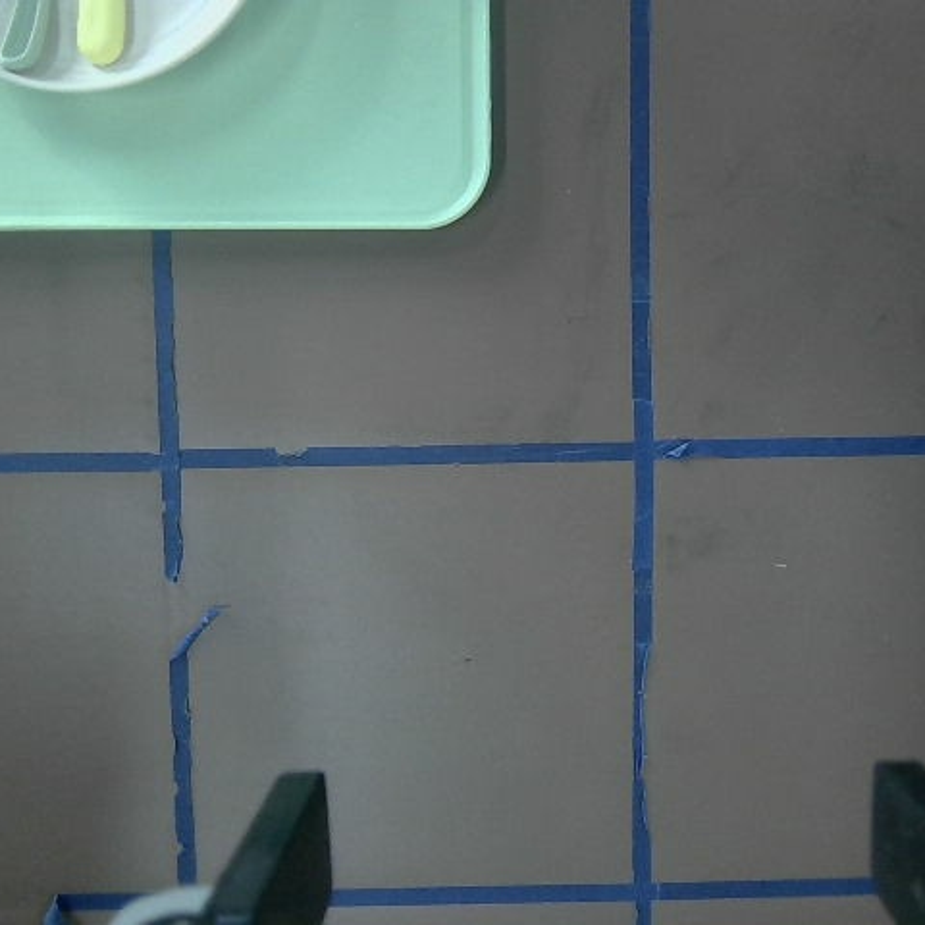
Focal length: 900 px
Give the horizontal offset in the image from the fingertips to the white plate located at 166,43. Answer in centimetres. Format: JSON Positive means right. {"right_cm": -19.1}
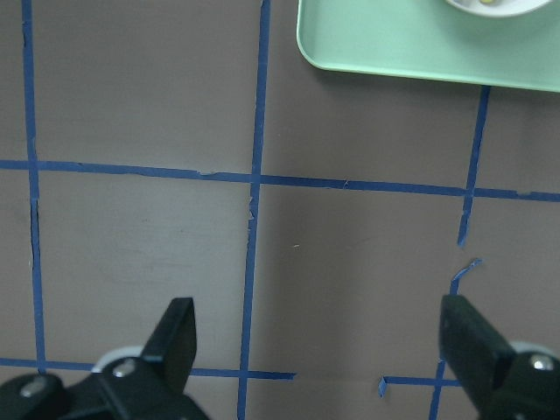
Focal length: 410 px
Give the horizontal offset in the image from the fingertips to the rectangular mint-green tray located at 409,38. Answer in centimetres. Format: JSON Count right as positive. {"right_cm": 10.7}
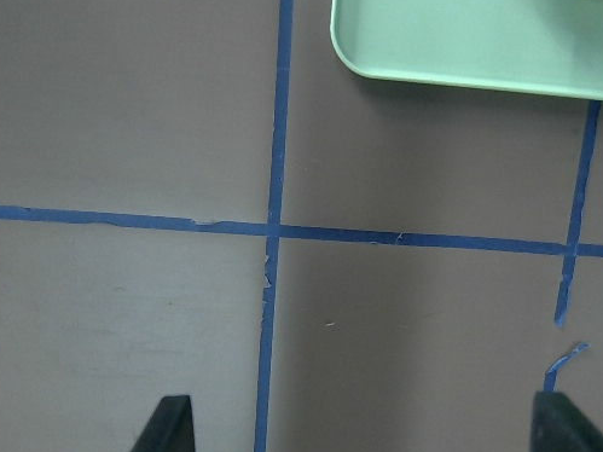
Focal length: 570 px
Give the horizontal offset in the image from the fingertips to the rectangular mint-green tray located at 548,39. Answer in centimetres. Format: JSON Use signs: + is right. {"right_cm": 15.0}
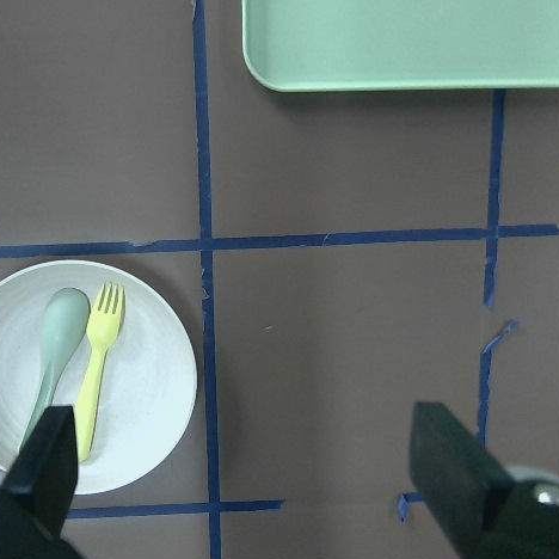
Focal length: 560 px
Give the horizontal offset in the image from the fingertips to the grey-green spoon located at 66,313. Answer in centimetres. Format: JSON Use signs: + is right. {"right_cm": -12.7}
